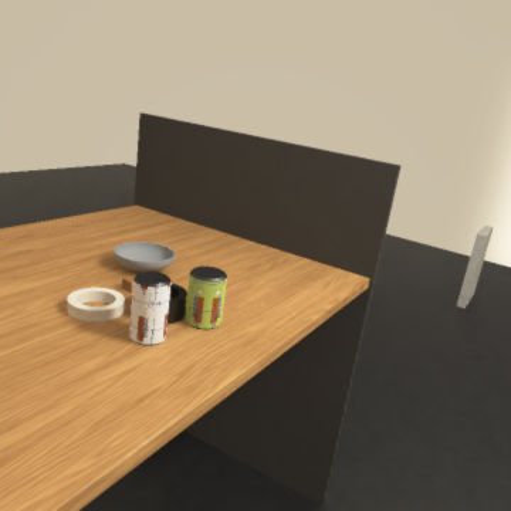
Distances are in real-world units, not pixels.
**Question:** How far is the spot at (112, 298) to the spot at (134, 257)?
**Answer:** 27.2 cm

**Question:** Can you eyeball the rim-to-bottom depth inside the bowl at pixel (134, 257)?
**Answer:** 4.0 cm

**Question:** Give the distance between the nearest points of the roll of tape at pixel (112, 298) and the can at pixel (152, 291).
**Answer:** 6.5 cm

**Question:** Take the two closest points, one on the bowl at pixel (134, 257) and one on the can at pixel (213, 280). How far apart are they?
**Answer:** 20.4 cm

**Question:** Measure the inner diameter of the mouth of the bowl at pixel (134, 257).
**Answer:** 14.2 cm

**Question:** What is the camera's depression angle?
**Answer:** 18°

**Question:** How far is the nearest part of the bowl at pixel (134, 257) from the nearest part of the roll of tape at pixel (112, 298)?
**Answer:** 13.9 cm

